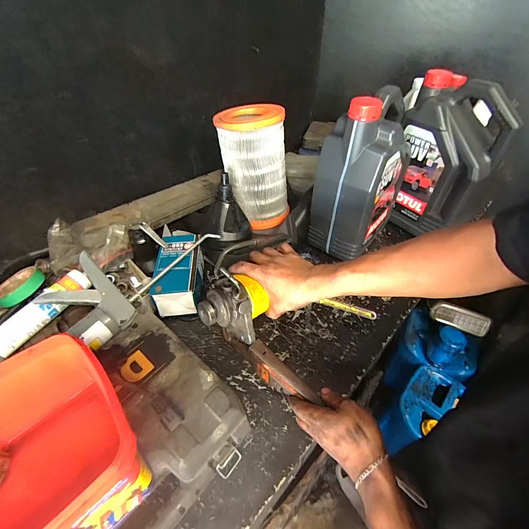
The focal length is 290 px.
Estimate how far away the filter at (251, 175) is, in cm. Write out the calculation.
Edge pixels: (248, 104), (253, 231)
True size ≈ 31.5 cm
Size in the image = √((253 - 248)² + (231 - 104)²) = 127 px
Depth = focal length × true size / size in the image = 290 × 31.5 / 127 = 71.9 cm
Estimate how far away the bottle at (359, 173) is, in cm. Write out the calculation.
Edge pixels: (387, 86), (331, 256)
True size ≈ 40.3 cm
Size in the image = √((387 - 331)² + (256 - 86)²) = 179 px
Depth = focal length × true size / size in the image = 290 × 40.3 / 179 = 65.3 cm
